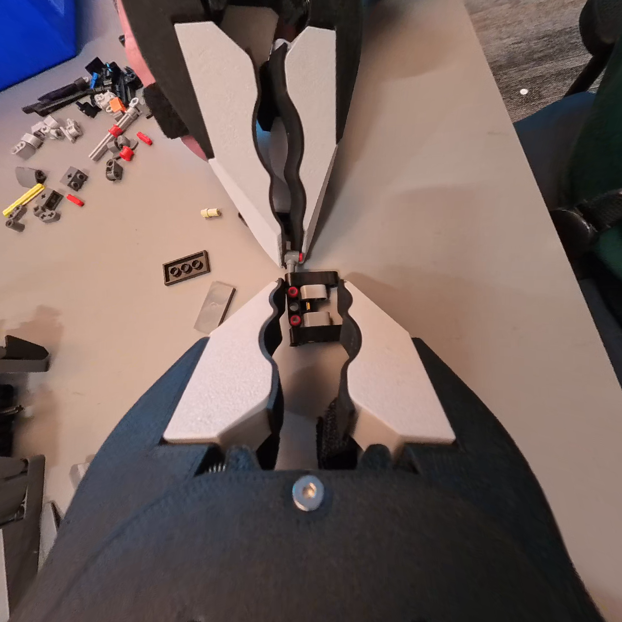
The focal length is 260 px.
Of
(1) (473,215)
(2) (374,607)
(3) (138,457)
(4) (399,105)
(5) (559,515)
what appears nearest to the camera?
(2) (374,607)

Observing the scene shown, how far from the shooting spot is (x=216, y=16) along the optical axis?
96mm

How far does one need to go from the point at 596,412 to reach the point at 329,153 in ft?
0.569

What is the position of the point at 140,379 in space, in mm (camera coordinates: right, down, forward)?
(-107, 43, 164)

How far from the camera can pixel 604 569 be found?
0.347 feet

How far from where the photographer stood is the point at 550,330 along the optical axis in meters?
0.130

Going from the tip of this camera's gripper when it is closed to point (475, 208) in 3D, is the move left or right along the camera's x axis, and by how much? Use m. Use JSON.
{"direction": "right", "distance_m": 0.095}

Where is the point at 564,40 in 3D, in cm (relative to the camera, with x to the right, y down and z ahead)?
(95.7, -101.9, 98.5)

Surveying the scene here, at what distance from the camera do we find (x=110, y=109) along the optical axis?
0.737ft

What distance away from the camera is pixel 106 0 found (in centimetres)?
27.5

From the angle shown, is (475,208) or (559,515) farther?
(475,208)

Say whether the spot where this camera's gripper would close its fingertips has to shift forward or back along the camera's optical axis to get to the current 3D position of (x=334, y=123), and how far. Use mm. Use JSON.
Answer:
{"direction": "back", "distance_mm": 27}

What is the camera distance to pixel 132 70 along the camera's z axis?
232mm

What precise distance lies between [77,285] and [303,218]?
0.582 ft

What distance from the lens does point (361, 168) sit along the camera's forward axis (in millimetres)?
171

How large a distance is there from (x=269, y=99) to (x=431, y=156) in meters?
0.102

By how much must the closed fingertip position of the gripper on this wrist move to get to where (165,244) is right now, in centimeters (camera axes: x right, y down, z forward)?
(-10.4, -3.2, 3.4)

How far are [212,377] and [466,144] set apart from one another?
0.638 ft

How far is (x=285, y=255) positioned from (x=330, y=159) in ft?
0.176

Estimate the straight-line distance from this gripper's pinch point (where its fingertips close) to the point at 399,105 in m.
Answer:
0.141

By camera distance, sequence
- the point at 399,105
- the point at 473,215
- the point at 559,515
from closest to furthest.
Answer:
the point at 559,515 < the point at 473,215 < the point at 399,105

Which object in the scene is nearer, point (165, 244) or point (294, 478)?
point (294, 478)

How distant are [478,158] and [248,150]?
13.8 centimetres

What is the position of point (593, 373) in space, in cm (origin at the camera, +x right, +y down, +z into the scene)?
(13.2, 2.9, 12.2)

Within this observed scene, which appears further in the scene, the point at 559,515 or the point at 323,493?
the point at 559,515

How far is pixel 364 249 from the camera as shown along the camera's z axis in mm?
157

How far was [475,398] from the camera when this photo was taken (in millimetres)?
71
